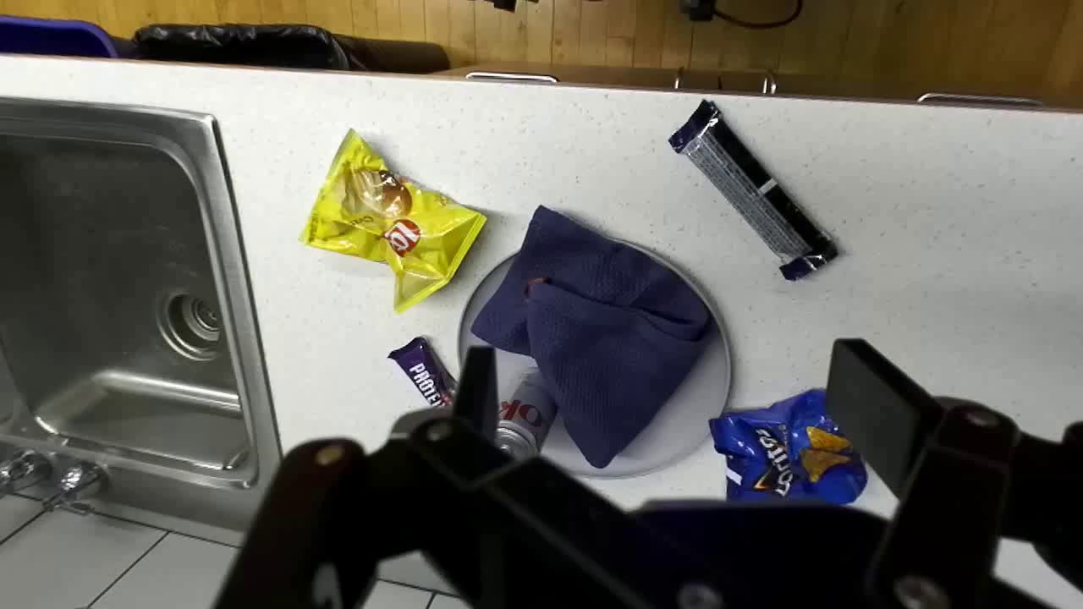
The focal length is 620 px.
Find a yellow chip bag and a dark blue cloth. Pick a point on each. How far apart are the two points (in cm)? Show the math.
Yellow chip bag: at (382, 221), depth ~ 55.7 cm
Dark blue cloth: at (592, 309), depth ~ 53.6 cm
Offset across the image ~ 20.5 cm
Depth offset = 55.7 - 53.6 = 2.1 cm
Distance = sqrt(offset across the image**2 + depth offset**2) = sqrt(20.5**2 + 2.1**2) = 20.6 cm
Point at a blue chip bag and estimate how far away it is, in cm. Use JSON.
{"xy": [783, 445], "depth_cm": 55.3}
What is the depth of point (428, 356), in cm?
63.6
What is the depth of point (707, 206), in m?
0.522
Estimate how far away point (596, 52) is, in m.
1.333
